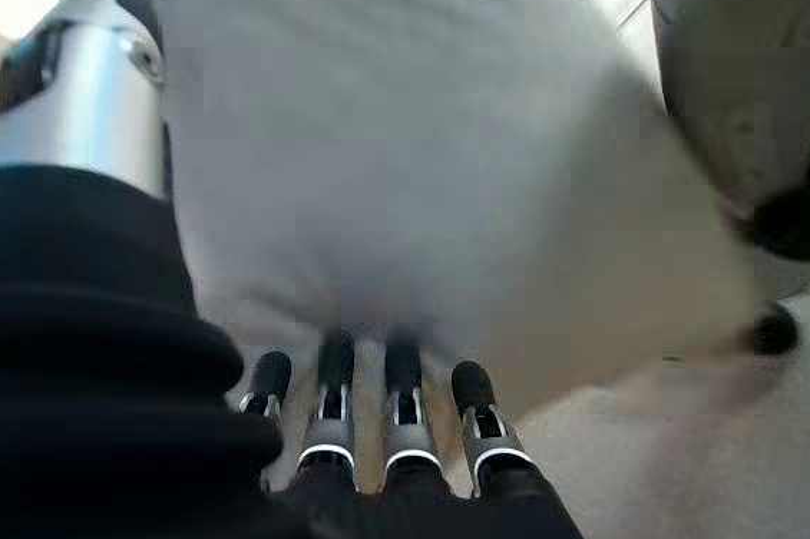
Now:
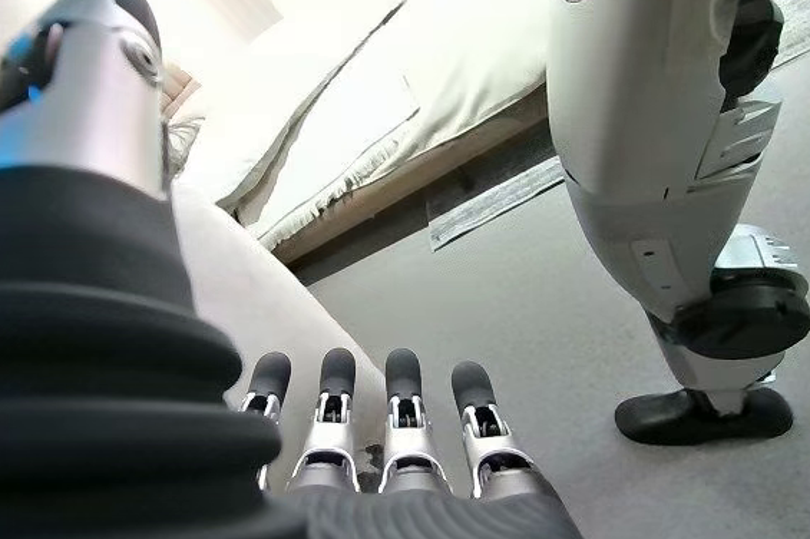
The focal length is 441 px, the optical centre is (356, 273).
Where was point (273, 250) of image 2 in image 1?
hidden
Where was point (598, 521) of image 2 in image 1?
[583, 466]
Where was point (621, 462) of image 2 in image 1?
[582, 408]
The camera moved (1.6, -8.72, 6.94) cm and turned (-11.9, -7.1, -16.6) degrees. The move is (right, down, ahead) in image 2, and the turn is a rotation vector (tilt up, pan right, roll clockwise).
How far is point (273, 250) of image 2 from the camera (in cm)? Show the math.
Match in image 1: hidden, so can't triangulate
Depth ≈ 135.4 cm
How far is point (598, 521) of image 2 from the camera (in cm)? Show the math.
Match in image 1: (583, 466)
Lens distortion: small
Corrected for the turn = (583, 466) rotated by (11.9, 7.1, 16.6) degrees = (582, 436)
Parallax in y = 436 − 521 = -85 px
Pixels from centre = 436 − 273 = 163 px
Depth = (focal length × move down − pixels from centre × move ahead) / parallax = (441 × (-8.72) − 163 × 6.94) / (-85) = (-3845.52 − 1131.22) / (-85) = -4976.74 / (-85) = 58.5 cm
